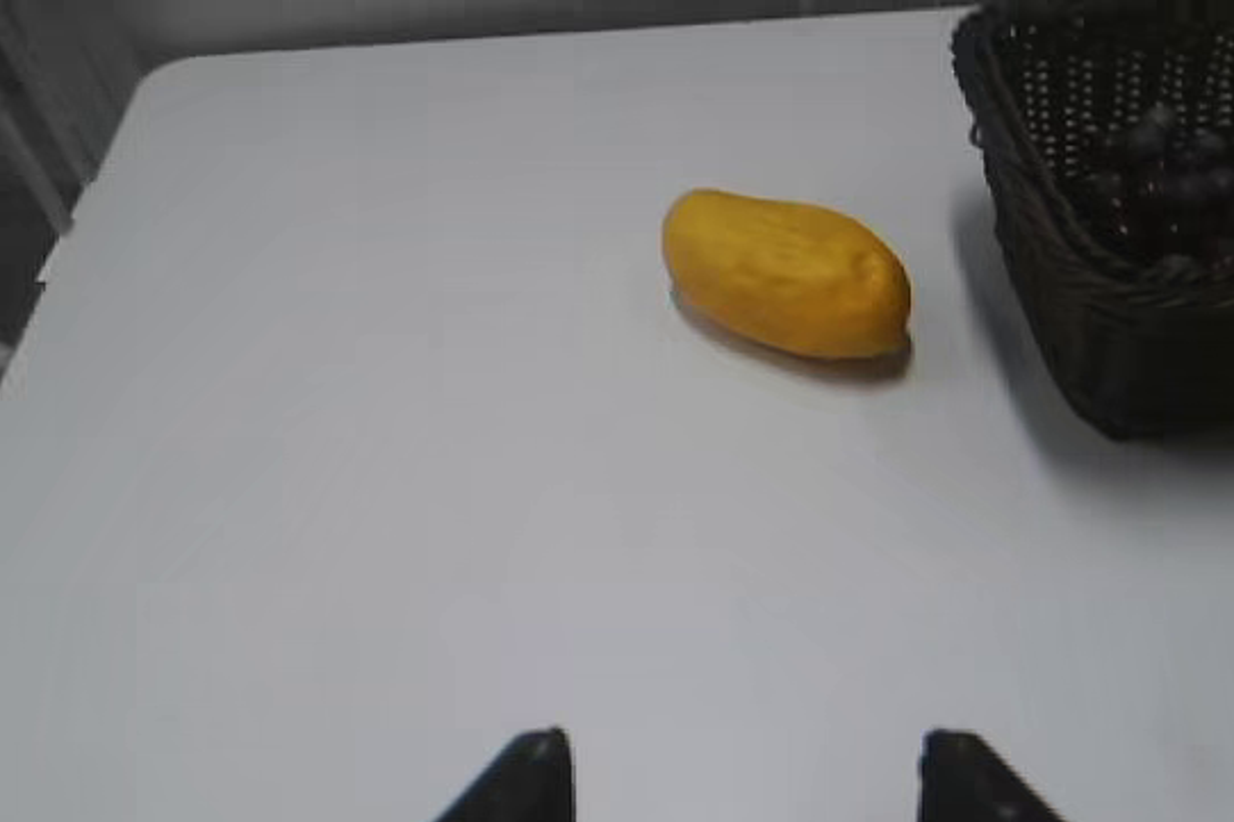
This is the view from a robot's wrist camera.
The longest measurement of the yellow mango is around 11 cm.
The span of the yellow mango from edge to edge is 7 cm.
The basket has a depth from the camera of 41 cm.
